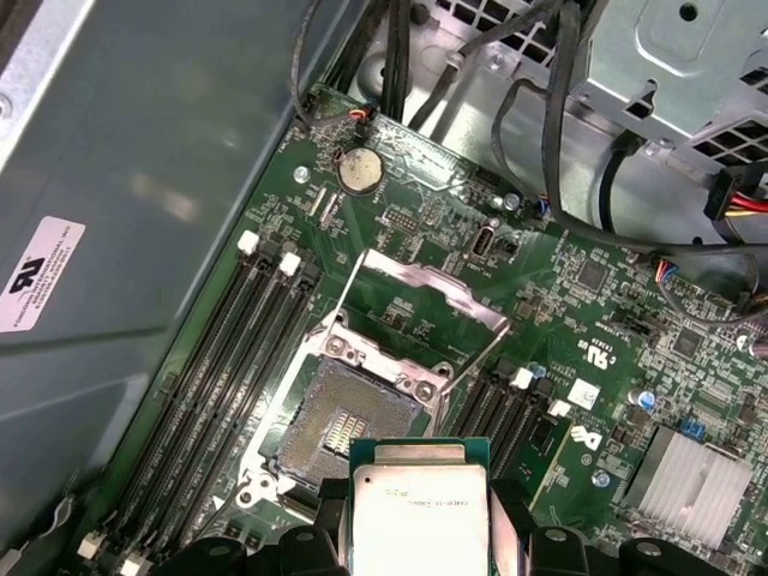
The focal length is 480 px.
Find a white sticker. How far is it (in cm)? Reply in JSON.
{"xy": [41, 267], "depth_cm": 11.1}
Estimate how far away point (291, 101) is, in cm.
21.7
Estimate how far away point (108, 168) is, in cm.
11.5
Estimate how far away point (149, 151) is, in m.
0.128
